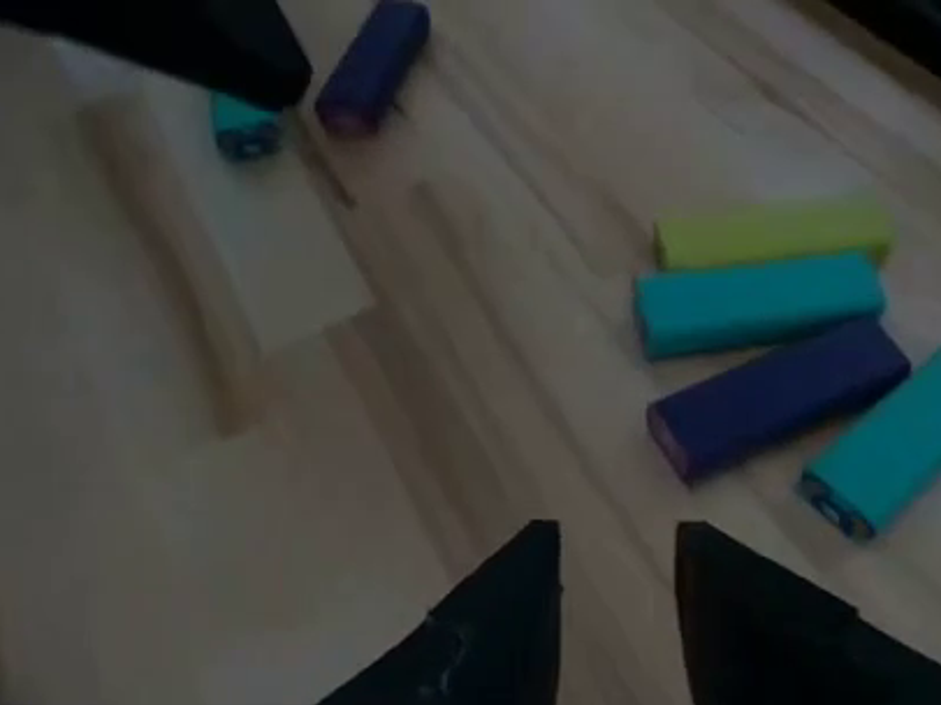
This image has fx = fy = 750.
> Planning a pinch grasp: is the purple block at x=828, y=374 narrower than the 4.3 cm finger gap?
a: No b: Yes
b
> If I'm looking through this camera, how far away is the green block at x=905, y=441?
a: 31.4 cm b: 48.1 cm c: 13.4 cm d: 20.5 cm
d
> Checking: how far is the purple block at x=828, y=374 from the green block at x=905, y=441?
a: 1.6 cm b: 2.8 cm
b
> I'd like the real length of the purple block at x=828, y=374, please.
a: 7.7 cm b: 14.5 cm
a
